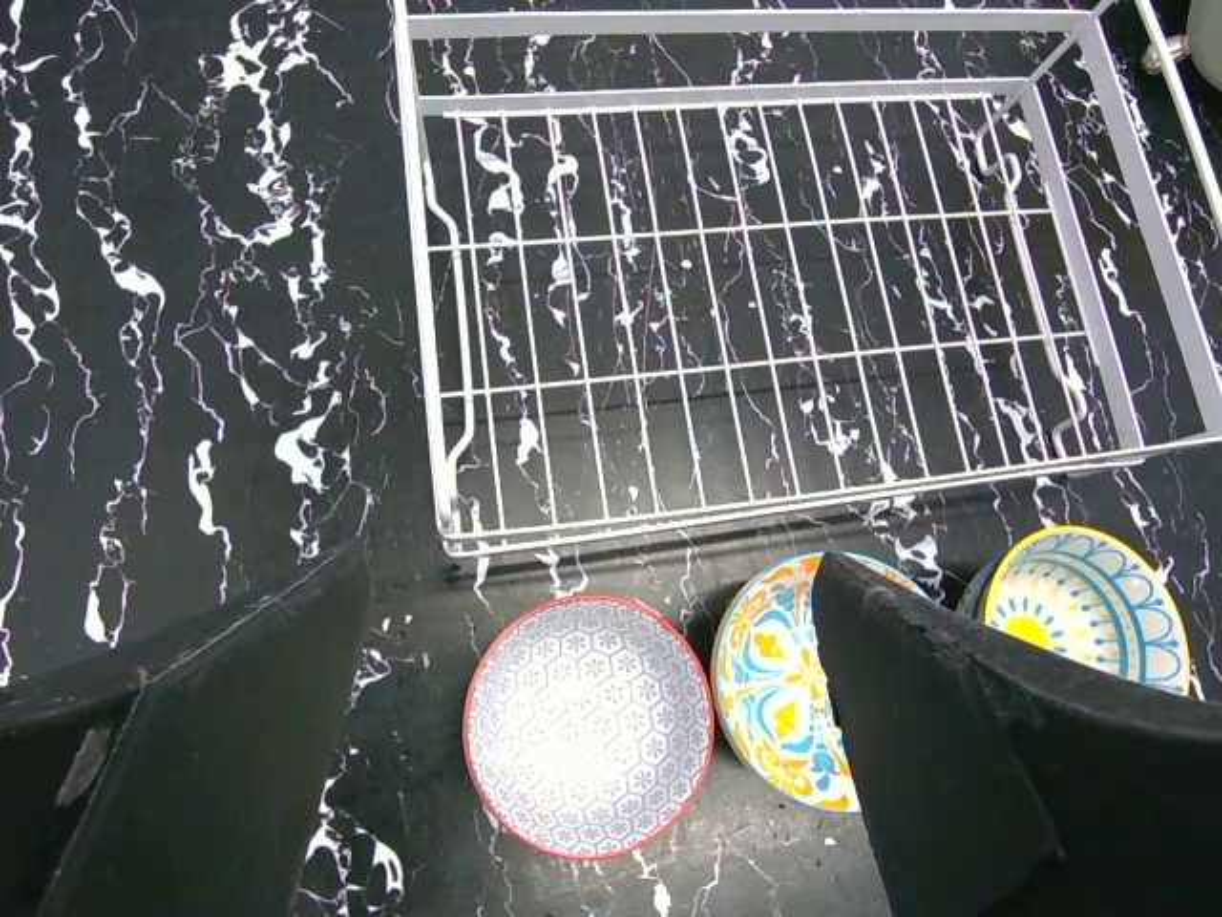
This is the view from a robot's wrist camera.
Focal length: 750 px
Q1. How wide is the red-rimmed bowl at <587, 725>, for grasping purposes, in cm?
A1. 11.6 cm

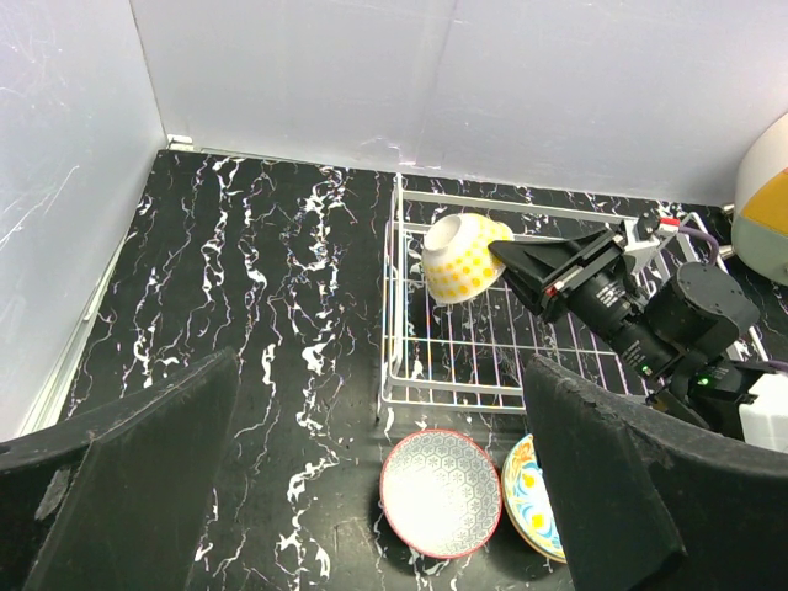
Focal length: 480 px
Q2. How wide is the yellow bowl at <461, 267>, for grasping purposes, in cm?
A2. 8.3 cm

